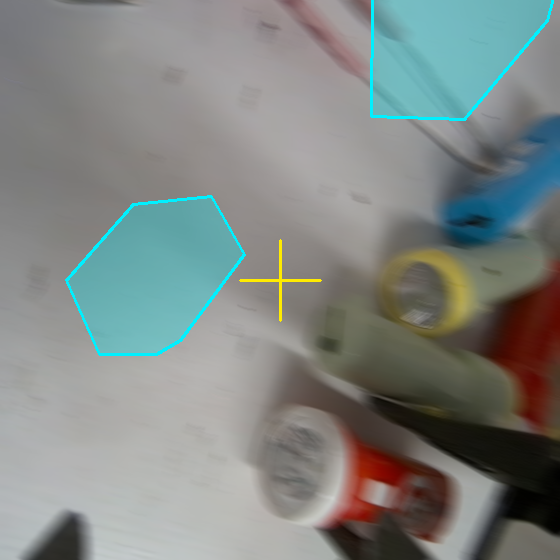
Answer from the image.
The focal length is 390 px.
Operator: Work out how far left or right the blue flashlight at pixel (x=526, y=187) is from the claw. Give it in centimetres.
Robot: Right by 18.5 cm.
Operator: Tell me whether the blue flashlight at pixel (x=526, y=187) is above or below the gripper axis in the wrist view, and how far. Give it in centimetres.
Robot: Up by 4.0 cm.
